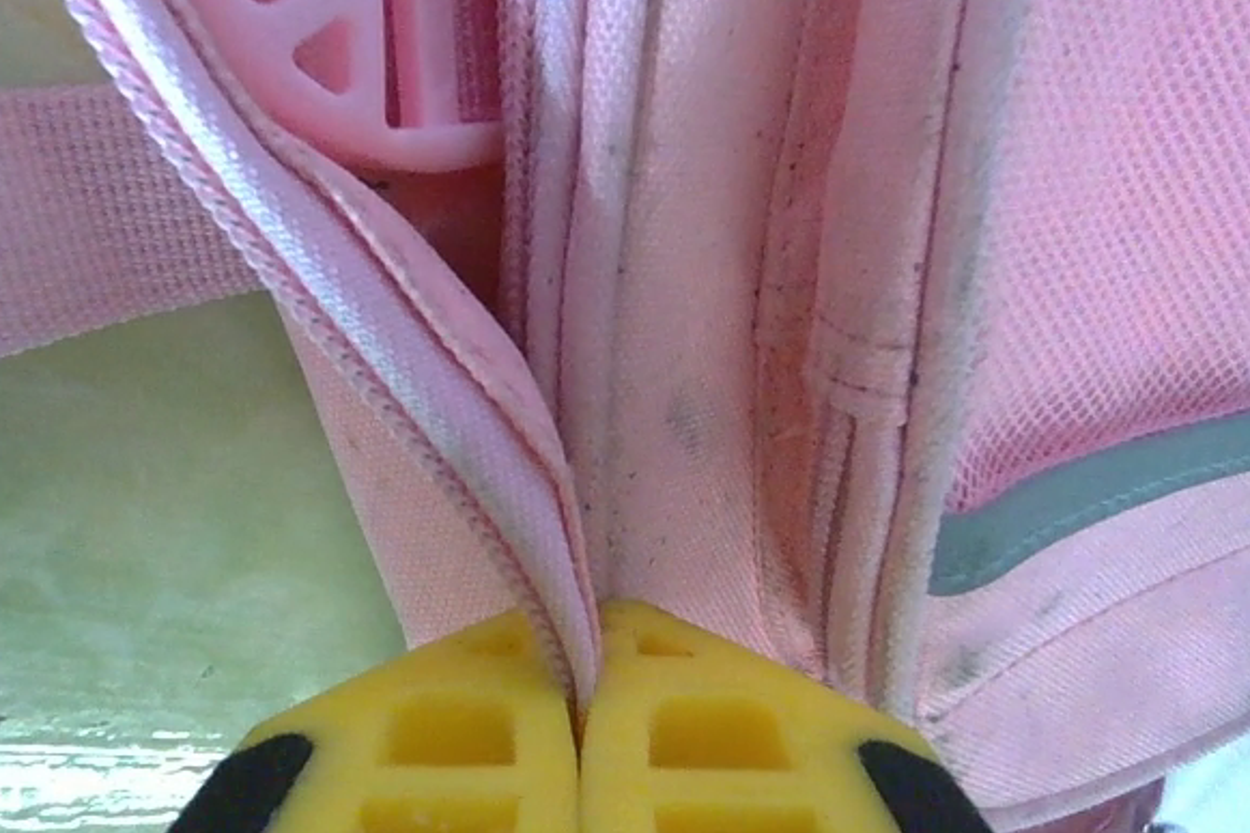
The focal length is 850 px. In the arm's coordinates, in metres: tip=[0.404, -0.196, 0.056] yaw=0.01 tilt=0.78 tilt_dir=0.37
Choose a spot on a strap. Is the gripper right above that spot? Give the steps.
Strap: pixel (37, 220)
Where the gripper would land: (493, 543)
Offset right in the image ≈ -0.042 m
Offset up in the image ≈ 0.041 m
Image right, in the arm's axes = (cos(yaw), sin(yaw)) = (cos(0.01), sin(0.01)) = (1.000, 0.010)
Image up, in the arm's axes = (-sin(yaw), cos(yaw)) = (-0.010, 1.000)
Move = offset right · image right + offset up · image up = -0.042 · (1.000, 0.010) + 0.041 · (-0.010, 1.000) = (-0.042, 0.041) m
Target = tip + move = (0.404, -0.196) + (-0.042, 0.041) = (0.362, -0.155) m
Length of the move = √((-0.042)² + 0.041²) = 0.059 m
Lined up (within 0.02 m)? 0.059 ≥ 0.02, so no
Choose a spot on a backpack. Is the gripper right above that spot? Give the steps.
Backpack: pixel (739, 205)
Where the gripper would land: (493, 543)
Offset right in the image ≈ 0.015 m
Offset up in the image ≈ 0.043 m
Image right, in the arm's axes = (cos(yaw), sin(yaw)) = (cos(0.01), sin(0.01)) = (1.000, 0.010)
Image up, in the arm's axes = (-sin(yaw), cos(yaw)) = (-0.010, 1.000)
Move = offset right · image right + offset up · image up = 0.015 · (1.000, 0.010) + 0.043 · (-0.010, 1.000) = (0.015, 0.043) m
Target = tip + move = (0.404, -0.196) + (0.015, 0.043) = (0.419, -0.153) m
Length of the move = √(0.015² + 0.043²) = 0.046 m
Lined up (within 0.02 m)? 0.046 ≥ 0.02, so no
